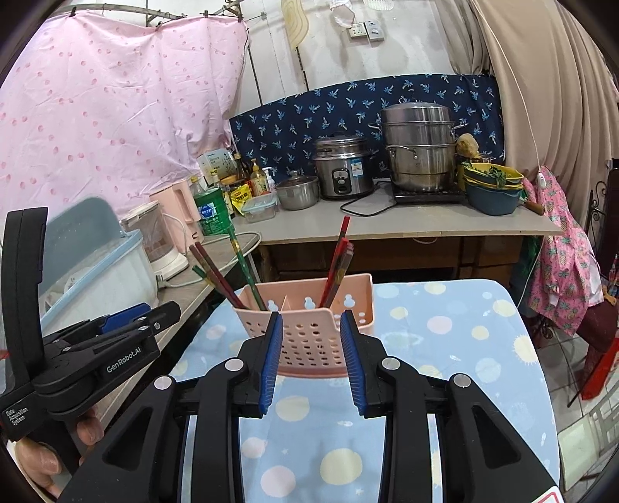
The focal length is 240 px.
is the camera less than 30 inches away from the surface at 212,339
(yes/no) Yes
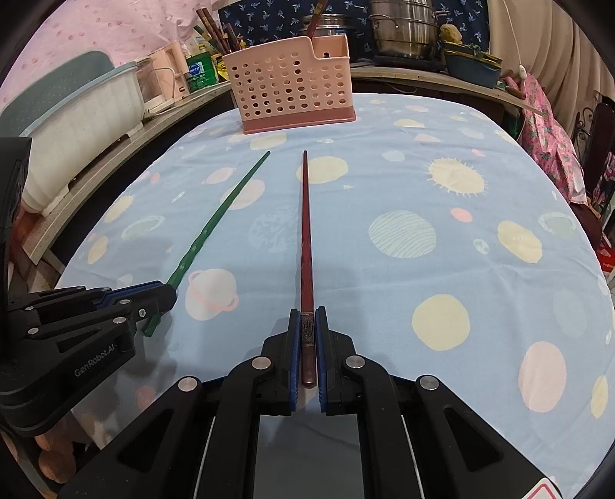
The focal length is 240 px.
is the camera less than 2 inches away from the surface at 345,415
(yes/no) No
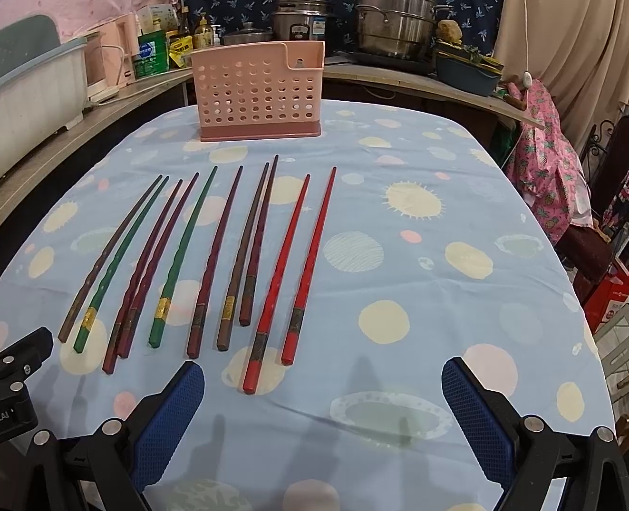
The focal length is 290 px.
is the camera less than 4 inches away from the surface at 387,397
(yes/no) No
